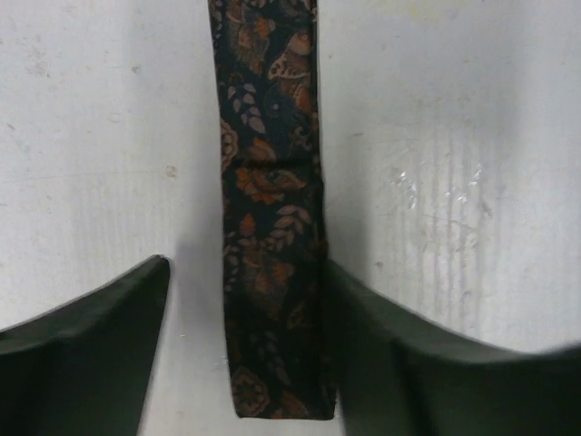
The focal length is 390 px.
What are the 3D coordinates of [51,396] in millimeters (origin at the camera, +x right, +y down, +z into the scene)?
(-41, 31, 64)

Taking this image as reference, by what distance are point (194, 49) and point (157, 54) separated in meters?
0.015

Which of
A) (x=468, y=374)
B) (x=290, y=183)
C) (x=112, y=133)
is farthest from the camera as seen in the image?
(x=112, y=133)

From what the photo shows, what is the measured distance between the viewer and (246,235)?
0.438 feet

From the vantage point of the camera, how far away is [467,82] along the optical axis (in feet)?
0.462

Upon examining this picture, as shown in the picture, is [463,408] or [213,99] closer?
[463,408]

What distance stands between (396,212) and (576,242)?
6.1 cm

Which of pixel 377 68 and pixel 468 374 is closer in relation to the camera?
pixel 468 374

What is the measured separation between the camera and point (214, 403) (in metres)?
0.165

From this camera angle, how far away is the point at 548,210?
0.468ft

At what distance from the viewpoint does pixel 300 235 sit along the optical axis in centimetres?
13.3

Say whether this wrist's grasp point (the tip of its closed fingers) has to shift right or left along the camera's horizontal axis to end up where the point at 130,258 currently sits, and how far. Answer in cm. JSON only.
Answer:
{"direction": "left", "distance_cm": 5.0}

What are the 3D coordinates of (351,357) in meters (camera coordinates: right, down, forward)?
(0.016, 0.036, 0.104)

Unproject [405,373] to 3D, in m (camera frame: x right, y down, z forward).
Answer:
(0.019, 0.026, 0.066)

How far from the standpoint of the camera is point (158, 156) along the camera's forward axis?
15.5 cm

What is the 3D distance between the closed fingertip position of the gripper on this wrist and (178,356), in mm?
53

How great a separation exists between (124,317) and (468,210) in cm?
12.0

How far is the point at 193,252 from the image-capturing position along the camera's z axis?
0.158 m

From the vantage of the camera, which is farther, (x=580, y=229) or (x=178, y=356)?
(x=178, y=356)

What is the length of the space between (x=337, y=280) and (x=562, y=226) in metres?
0.083

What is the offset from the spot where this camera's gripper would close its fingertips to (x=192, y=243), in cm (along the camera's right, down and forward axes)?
(-2.2, -0.8, 1.0)

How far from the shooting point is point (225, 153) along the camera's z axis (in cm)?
13.6

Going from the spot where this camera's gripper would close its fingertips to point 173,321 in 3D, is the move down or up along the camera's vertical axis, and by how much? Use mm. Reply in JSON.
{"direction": "down", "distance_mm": 25}

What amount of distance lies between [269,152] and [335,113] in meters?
0.031

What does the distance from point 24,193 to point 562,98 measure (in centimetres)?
21.2

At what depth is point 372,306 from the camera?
0.098m

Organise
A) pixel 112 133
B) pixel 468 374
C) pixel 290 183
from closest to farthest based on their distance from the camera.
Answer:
pixel 468 374
pixel 290 183
pixel 112 133
